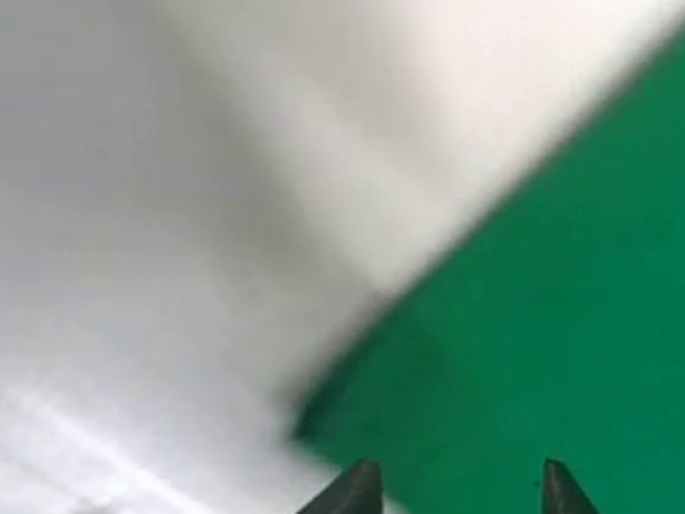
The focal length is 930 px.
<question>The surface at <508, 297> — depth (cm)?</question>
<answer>around 18.0 cm</answer>
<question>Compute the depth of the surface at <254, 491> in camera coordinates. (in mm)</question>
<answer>around 183 mm</answer>
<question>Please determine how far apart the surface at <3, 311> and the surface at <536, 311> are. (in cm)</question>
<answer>around 9.5 cm</answer>
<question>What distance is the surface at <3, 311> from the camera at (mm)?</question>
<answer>around 152 mm</answer>
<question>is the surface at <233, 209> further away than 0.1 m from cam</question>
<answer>yes</answer>
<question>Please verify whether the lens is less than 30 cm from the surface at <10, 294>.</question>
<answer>yes</answer>
